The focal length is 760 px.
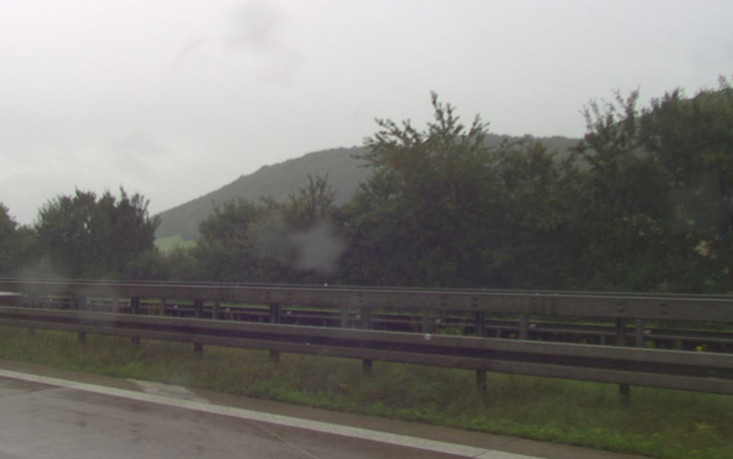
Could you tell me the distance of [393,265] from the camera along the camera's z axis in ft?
119

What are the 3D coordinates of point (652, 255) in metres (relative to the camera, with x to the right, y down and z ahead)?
(10.63, 1.01, 31.10)

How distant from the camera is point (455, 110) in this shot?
3273cm

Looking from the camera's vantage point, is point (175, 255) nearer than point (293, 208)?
No

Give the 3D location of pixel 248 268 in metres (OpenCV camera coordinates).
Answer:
(-6.39, 2.03, 40.54)

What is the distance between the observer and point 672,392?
6.96 metres

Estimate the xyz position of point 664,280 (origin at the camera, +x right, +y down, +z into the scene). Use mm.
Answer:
(10903, 1863, 30621)

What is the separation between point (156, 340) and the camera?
9859 mm

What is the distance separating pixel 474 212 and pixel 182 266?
58.2 feet

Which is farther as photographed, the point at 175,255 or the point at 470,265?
the point at 175,255

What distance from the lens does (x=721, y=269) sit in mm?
30024

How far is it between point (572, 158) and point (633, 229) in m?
5.07

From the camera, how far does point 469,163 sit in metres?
32.0

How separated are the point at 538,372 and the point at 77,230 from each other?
47001 mm

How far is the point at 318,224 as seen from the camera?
38682mm

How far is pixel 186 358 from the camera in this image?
9.97 metres

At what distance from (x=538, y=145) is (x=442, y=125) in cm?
457

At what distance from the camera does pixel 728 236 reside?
1183 inches

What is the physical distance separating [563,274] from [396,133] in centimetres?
926

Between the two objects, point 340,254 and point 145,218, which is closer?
point 340,254

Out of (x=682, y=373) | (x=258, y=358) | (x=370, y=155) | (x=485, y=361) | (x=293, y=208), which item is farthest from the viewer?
(x=293, y=208)

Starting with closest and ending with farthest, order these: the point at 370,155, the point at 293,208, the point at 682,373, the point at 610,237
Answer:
1. the point at 682,373
2. the point at 610,237
3. the point at 370,155
4. the point at 293,208

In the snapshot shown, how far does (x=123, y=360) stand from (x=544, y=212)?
27.1m
